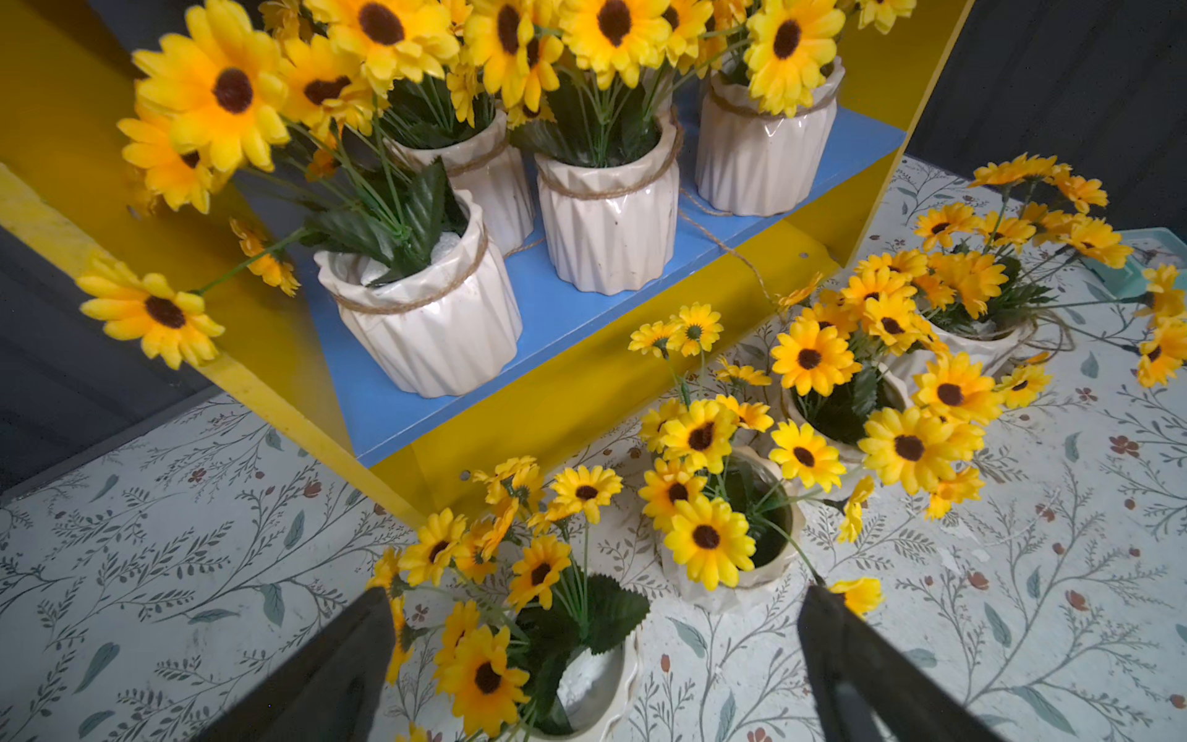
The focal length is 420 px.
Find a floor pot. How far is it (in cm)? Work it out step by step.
Position in the image: (439, 326)
Endpoints: (356, 337), (506, 272)
Span in the image = sqrt((506 - 356)^2 + (337 - 272)^2) = 163 px
Actual span ≈ 8.2 cm
Depth = focal length * actual span / span in the image = 420 * 8.2 / 163 = 21.1 cm
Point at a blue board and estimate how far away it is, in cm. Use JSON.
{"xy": [389, 415], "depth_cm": 24.4}
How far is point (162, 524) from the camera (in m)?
0.375
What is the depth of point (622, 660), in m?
0.222
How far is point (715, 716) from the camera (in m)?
0.264
